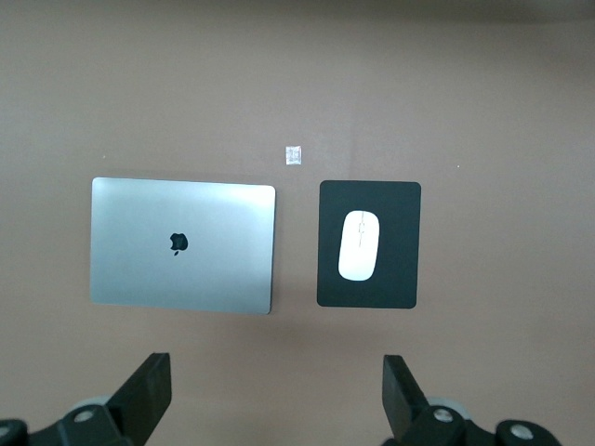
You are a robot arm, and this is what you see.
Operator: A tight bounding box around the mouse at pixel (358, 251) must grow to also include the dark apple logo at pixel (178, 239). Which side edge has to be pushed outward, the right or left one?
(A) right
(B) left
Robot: (B) left
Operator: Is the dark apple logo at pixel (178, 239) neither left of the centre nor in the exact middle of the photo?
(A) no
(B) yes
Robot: (A) no
